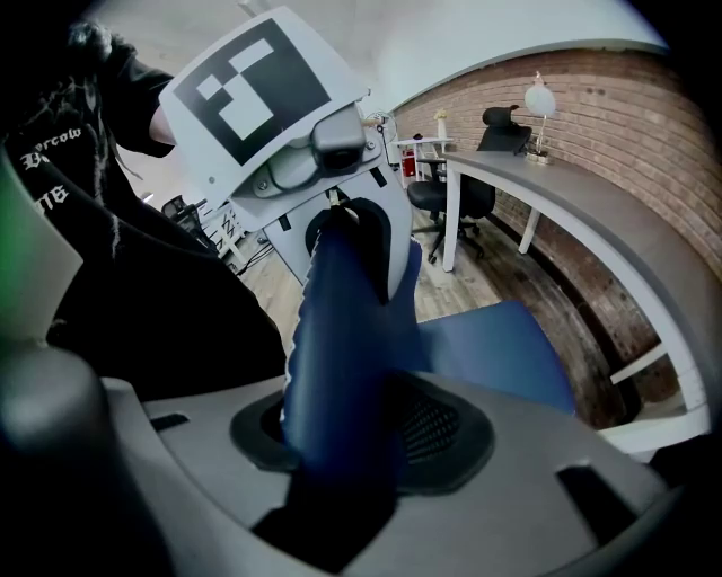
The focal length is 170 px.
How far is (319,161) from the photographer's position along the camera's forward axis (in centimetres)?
8.2

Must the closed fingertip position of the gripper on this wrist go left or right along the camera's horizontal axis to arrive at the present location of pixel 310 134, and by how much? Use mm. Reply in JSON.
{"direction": "left", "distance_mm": 20}

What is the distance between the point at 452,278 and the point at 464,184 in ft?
1.973

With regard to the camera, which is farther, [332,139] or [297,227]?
[297,227]

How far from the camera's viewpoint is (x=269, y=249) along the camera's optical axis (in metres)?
1.991

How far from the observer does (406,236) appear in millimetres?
135

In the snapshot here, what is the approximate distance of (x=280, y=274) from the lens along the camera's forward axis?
152.6cm

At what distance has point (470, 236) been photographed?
1.278 meters

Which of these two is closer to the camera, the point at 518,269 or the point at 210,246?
the point at 518,269

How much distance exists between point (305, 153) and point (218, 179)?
0.051 meters

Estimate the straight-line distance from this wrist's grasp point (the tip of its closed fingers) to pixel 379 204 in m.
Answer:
0.117

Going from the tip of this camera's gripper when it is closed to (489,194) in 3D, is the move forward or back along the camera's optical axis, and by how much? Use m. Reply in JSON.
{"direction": "forward", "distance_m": 0.703}

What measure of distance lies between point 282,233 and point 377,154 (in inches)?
3.39

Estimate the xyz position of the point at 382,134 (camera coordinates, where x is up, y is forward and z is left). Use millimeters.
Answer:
(3326, 2940, -430)

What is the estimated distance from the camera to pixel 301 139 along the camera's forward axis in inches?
2.72

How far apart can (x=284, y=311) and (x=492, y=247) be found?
166.5 centimetres

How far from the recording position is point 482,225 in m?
1.343

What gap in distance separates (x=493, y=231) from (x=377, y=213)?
5.478 ft

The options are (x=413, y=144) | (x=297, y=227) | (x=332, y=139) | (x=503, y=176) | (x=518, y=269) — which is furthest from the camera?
(x=413, y=144)

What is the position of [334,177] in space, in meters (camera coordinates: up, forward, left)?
(0.074, 0.102, 0.019)

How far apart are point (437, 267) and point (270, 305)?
129.9cm

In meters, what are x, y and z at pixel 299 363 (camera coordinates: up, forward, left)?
(-0.035, 0.071, 0.029)

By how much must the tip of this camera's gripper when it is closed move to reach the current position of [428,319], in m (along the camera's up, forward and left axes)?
(-0.124, 0.788, -0.365)

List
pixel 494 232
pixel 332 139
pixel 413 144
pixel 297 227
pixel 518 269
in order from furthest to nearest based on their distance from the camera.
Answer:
pixel 413 144, pixel 494 232, pixel 518 269, pixel 297 227, pixel 332 139

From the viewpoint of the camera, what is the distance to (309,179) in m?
0.094

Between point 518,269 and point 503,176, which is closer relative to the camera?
point 503,176

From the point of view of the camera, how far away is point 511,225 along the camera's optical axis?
1.110 meters
